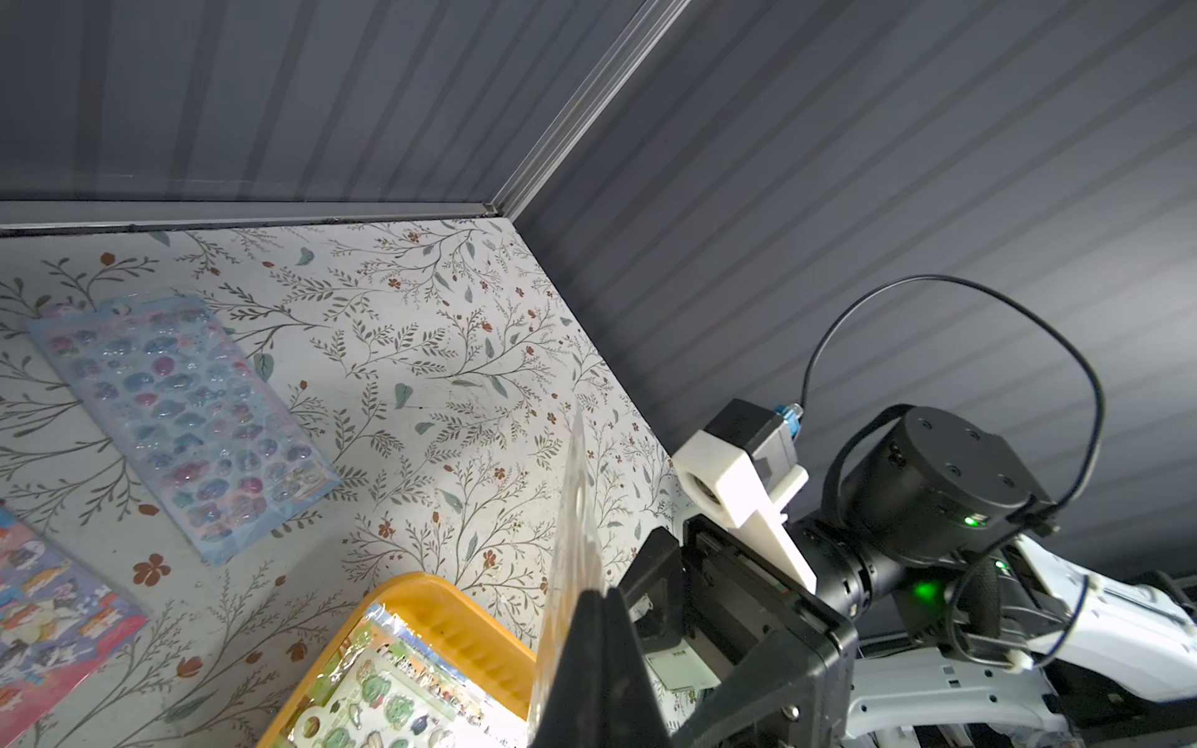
Could you tell me how long the bluish sticker sheet at [159, 375] is in the real world (cm)?

19.5 centimetres

depth from camera for the bluish sticker sheet at [159, 375]
In cm, please.

30.7 centimetres

